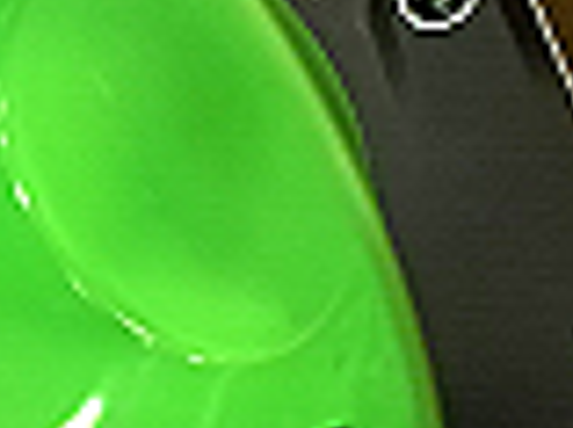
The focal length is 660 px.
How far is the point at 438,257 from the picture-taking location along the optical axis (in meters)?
0.42

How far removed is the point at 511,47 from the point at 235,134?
323 mm

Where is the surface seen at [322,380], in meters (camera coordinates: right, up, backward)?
(0.008, -0.038, -0.155)

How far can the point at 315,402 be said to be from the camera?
0.15m

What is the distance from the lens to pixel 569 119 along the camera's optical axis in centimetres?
41.1

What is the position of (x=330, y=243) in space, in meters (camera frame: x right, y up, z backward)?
(0.010, -0.007, -0.157)

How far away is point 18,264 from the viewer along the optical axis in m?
0.19

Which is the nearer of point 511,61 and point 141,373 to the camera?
point 141,373

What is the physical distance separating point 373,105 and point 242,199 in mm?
304

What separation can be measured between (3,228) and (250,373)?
0.271ft

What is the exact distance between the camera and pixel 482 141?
0.42 metres

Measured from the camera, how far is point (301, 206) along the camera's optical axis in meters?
0.16

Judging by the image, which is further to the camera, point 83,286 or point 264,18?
point 83,286

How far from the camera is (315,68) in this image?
11.6cm

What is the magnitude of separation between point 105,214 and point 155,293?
27 millimetres

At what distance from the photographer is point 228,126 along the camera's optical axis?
0.16m

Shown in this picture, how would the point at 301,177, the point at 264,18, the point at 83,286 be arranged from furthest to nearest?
the point at 83,286 > the point at 301,177 > the point at 264,18
